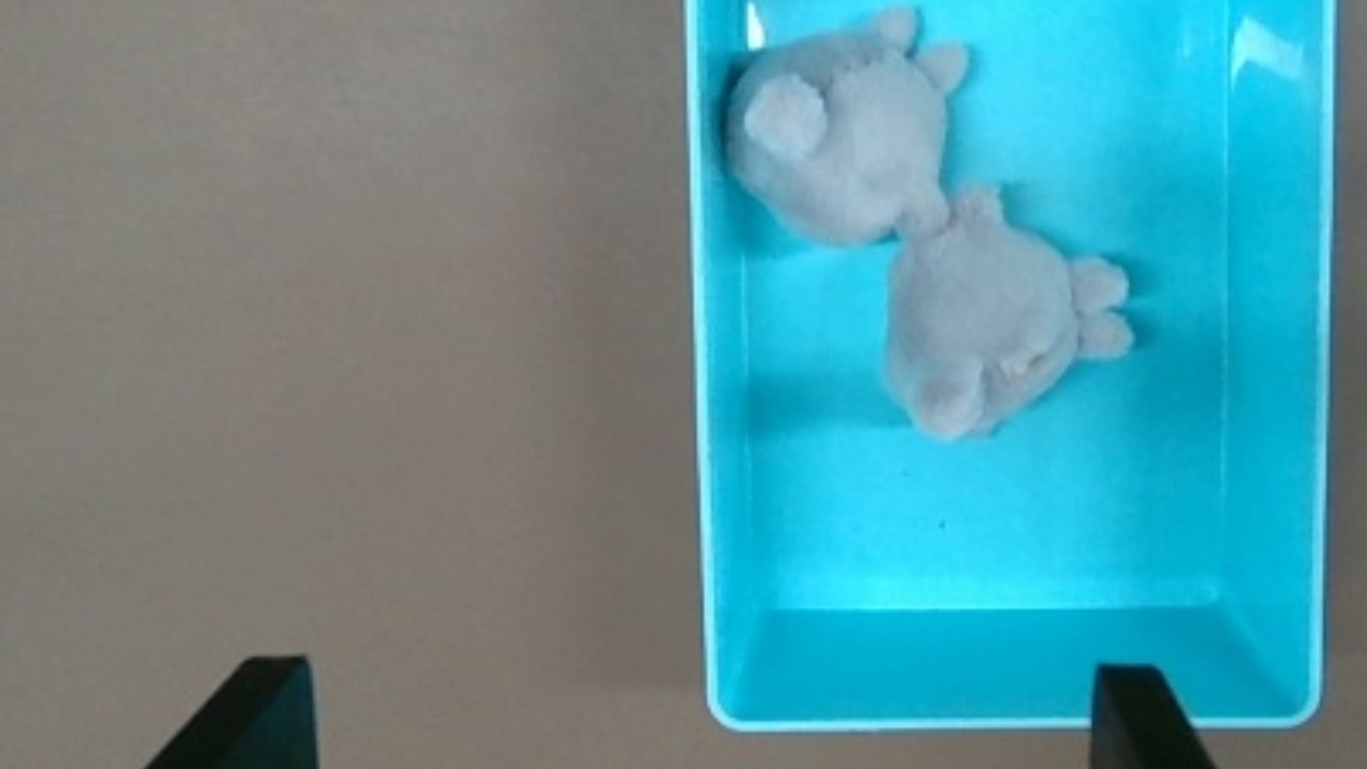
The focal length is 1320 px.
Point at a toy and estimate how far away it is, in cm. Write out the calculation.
Position in the image: (838, 117)
Endpoints: (826, 244), (855, 32)
Size in pixels = sqrt((855 - 826)^2 + (244 - 32)^2) = 214 px
Real size: about 9.0 cm
Depth = focal length * real size / size in pixels = 1320 * 9.0 / 214 = 55.5 cm
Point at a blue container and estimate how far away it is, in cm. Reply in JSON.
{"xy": [899, 576], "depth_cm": 62.2}
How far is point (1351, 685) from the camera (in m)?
0.617
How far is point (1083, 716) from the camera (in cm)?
52.2
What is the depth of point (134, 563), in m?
0.636
